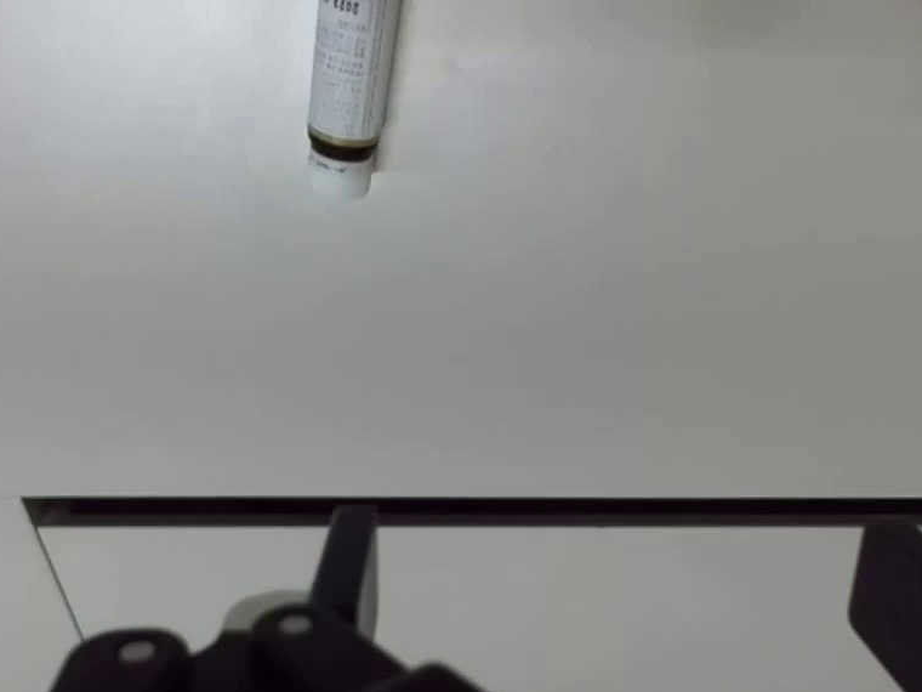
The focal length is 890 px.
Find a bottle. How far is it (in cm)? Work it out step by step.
Location: (333, 143)
Edges: (311, 94), (385, 100)
Span in the image = sqrt((385 - 311)^2 + (100 - 94)^2) = 74 px
Actual span ≈ 2.4 cm
Distance = focal length * actual span / span in the image = 890 * 2.4 / 74 = 28.9 cm
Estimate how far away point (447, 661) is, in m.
0.507
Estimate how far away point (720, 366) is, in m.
0.377
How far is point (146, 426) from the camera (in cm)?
39.7
